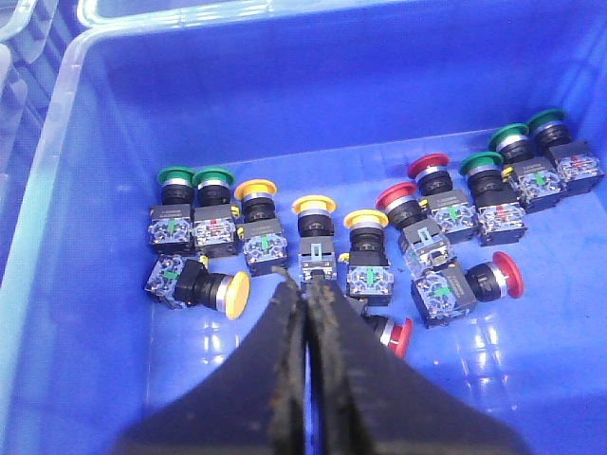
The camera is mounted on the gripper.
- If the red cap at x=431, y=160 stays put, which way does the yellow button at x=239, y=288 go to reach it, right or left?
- Right.
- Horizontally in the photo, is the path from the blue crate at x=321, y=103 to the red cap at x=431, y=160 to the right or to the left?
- Right.
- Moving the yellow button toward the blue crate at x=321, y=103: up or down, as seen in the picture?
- Up.
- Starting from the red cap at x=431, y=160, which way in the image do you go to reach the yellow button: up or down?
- Down.
